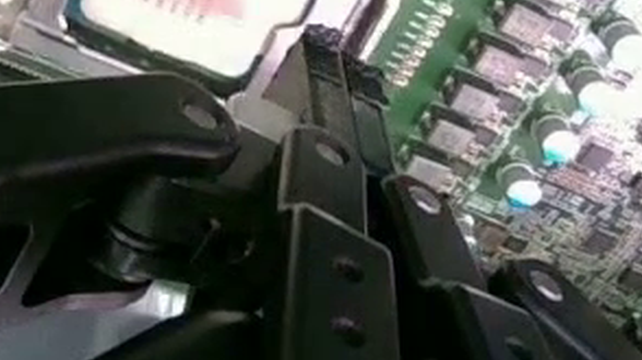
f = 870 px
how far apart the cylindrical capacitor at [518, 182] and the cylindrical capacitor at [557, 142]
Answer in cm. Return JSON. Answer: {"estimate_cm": 1.3}
